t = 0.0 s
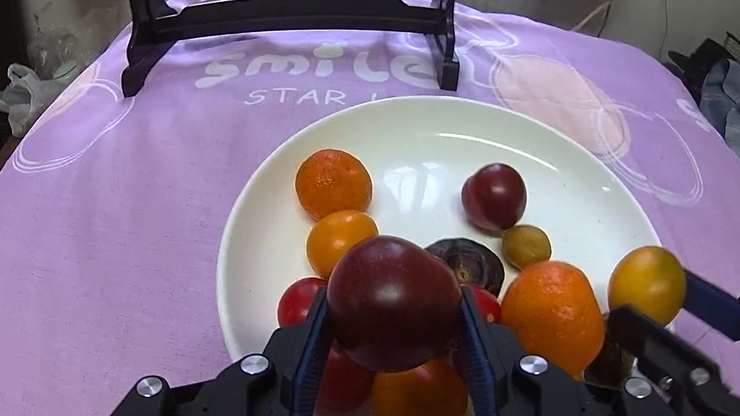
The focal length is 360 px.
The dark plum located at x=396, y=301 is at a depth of 9.1 centimetres.
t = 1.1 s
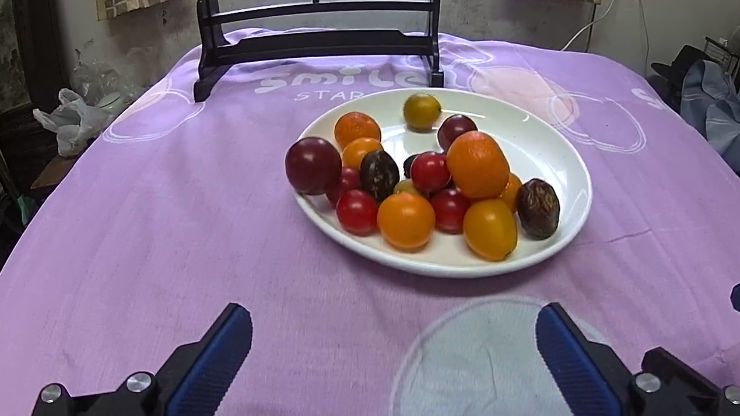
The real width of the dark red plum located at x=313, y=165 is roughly 3.9 centimetres.
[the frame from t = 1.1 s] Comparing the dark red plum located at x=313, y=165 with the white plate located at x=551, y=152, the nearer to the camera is the dark red plum.
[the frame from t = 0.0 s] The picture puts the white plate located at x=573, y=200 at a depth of 23.1 centimetres.
